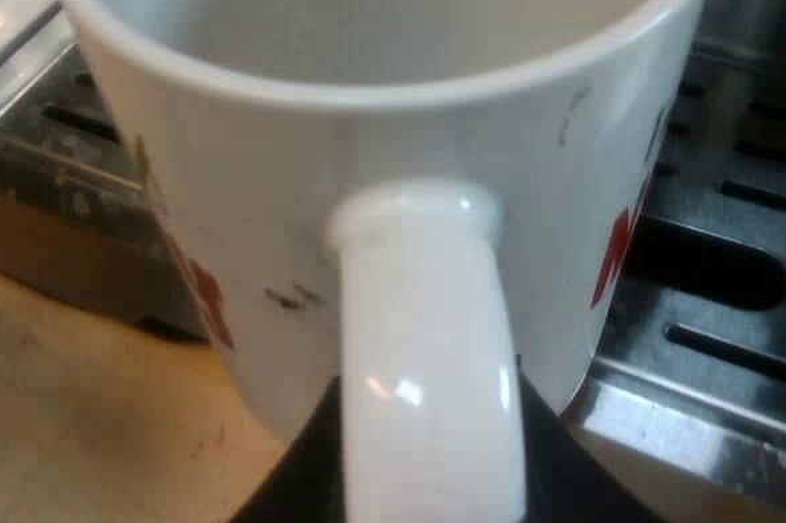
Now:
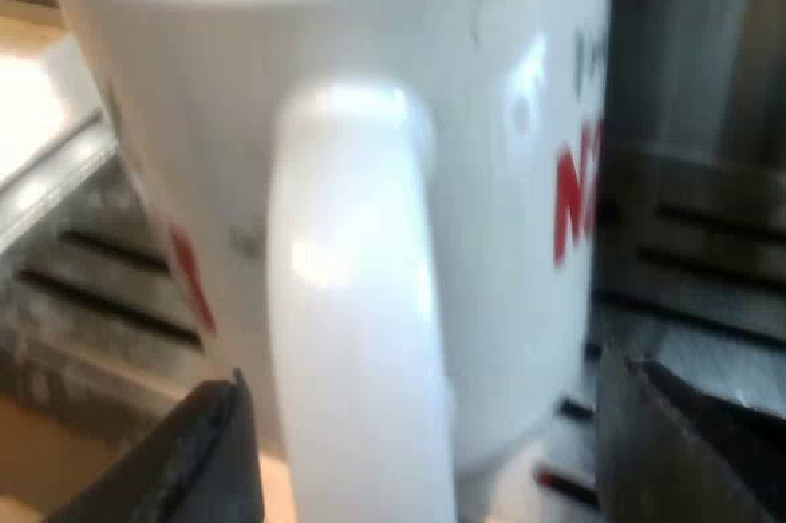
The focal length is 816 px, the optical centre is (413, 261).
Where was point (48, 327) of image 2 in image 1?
[80, 154]
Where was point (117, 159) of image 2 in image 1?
hidden
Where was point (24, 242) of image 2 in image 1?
[47, 85]
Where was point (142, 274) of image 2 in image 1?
hidden
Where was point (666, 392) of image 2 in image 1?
on the gripper
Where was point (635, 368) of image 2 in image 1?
on the gripper
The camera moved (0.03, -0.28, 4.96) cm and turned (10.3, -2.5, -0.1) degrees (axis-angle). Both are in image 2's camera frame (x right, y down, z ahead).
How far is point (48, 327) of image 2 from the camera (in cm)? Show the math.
In image 1: (80, 154)
Lens distortion: small
Corrected for the turn = (80, 154) rotated by (-10.3, 2.5, 0.1) degrees = (123, 301)
Shift in x = 123 - 48 = 75 px
Pixels from centre = 123 - 413 = -290 px
Depth = (focal length × move right - pixels from centre × move ahead) / shift = (816 × 0.03 - (-290) × 4.96) / 75 = (24.48 - (-1438.4)) / 75 = 1462.88 / 75 = 19.5 cm
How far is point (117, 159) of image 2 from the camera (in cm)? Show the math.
In image 1: hidden, so can't triangulate
Depth by eye ≈ 24.4 cm
